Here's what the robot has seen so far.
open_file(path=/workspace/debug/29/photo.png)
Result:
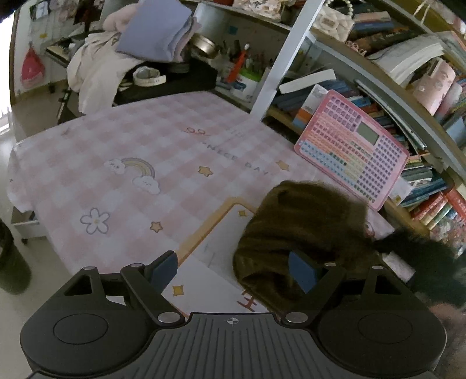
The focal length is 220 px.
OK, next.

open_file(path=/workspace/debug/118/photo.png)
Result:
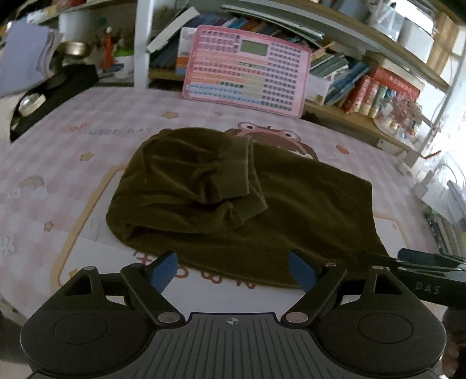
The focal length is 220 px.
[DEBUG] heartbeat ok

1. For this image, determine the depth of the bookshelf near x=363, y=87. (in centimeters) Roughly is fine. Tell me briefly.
Estimated at 52 cm.
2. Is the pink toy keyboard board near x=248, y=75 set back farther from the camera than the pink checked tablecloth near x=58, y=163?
yes
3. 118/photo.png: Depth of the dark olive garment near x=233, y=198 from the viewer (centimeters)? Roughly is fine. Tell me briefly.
Somewhere near 24 cm.
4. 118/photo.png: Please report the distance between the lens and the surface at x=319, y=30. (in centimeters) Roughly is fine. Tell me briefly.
Depth: 50 cm.
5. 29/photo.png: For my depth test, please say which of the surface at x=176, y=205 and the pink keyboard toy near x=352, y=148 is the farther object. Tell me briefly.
The more distant is the pink keyboard toy near x=352, y=148.
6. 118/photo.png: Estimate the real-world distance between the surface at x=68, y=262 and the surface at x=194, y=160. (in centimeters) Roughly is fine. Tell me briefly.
approx 19 cm
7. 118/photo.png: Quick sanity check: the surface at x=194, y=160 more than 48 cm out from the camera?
no
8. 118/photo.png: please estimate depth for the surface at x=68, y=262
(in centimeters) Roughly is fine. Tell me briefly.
18 cm from the camera.
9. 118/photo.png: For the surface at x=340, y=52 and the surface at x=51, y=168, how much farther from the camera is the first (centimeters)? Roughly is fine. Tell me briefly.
The gap is 21 cm.
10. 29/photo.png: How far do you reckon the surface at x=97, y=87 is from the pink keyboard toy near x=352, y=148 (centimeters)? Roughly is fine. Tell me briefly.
70 cm or so.
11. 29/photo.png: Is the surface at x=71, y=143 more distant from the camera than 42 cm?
no
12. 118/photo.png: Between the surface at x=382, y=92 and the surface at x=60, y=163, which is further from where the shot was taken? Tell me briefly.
That's the surface at x=382, y=92.
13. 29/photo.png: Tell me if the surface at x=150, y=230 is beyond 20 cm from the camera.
yes
